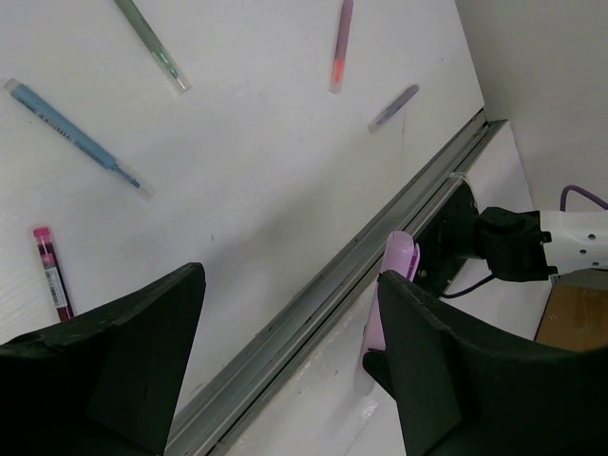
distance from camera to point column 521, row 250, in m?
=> approx. 0.442 meters
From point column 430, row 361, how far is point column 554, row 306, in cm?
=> approx. 94.6 centimeters
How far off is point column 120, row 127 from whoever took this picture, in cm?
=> approx. 29.7 centimeters
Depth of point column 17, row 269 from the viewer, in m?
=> approx. 0.259 meters
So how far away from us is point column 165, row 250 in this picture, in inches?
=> approx. 12.7 inches
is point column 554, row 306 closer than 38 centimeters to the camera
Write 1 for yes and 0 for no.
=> 0
